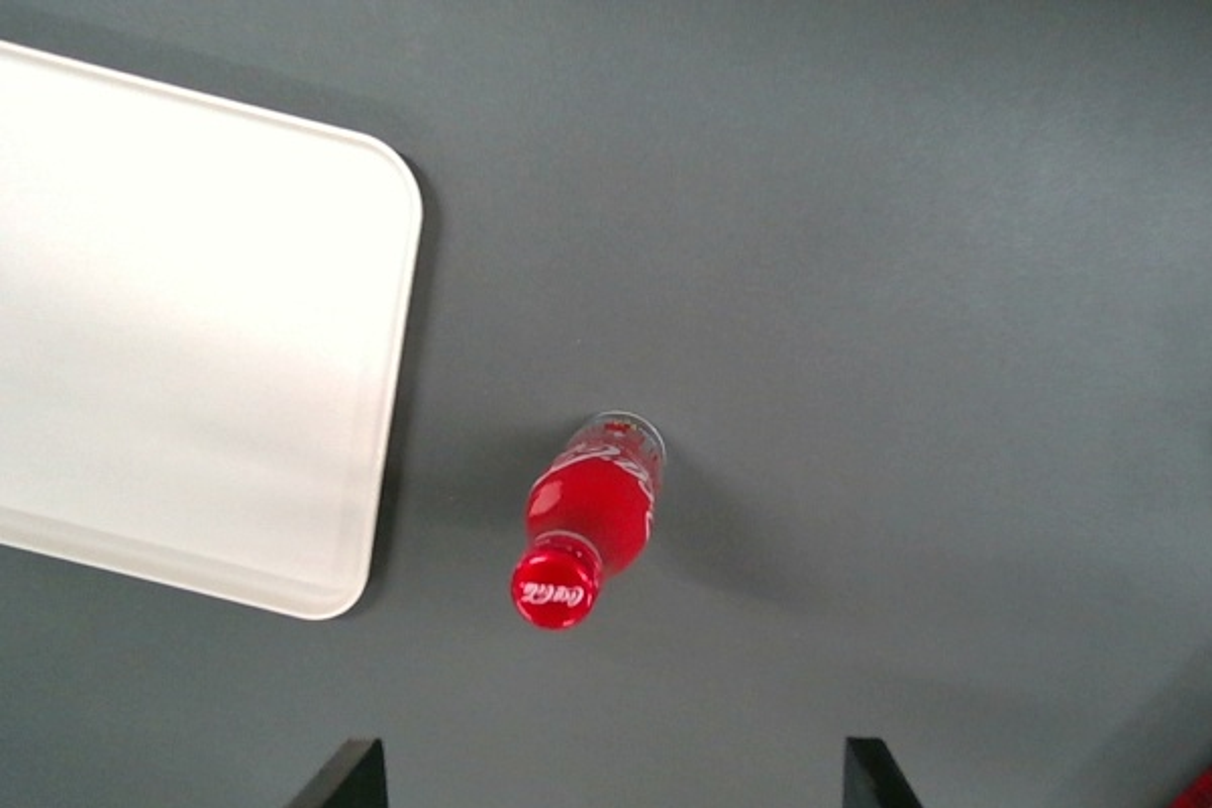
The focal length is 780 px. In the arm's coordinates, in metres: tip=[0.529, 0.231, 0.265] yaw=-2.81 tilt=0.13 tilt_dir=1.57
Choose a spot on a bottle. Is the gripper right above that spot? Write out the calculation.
Bottle: at (590, 516)
Going straight down, the gripper lands at: (651, 508)
Gap right in the image: about -0.019 m
Gap up in the image: about 0.009 m
Image right, in the arm's axes = (cos(yaw), sin(yaw)) = (cos(-2.81), sin(-2.81)) = (-0.946, -0.326)
Image up, in the arm's axes = (-sin(yaw), cos(yaw)) = (0.326, -0.946)
Move = gap right * image right + gap up * image up = -0.019 * (-0.946, -0.326) + 0.009 * (0.326, -0.946) = (0.021, -0.002) m
Goal = tip + move = (0.529, 0.231) + (0.021, -0.002) = (0.550, 0.229) m
Length of the move = sqrt(0.021^2 + (-0.002)^2) = 0.021 m
Lined up (within 0.02 m)? 0.021 >= 0.02, so no
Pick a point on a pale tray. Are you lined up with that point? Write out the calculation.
Pale tray: at (184, 326)
Going straight down, the gripper lands at: (651, 508)
Gap right in the image: about -0.256 m
Gap up in the image: about 0.076 m
Image right, in the arm's axes = (cos(yaw), sin(yaw)) = (cos(-2.81), sin(-2.81)) = (-0.946, -0.326)
Image up, in the arm's axes = (-sin(yaw), cos(yaw)) = (0.326, -0.946)
Move = gap right * image right + gap up * image up = -0.256 * (-0.946, -0.326) + 0.076 * (0.326, -0.946) = (0.267, 0.012) m
Goal = tip + move = (0.529, 0.231) + (0.267, 0.012) = (0.796, 0.243) m
Length of the move = sqrt(0.267^2 + 0.012^2) = 0.267 m
Lined up (within 0.02 m)? 0.267 >= 0.02, so no
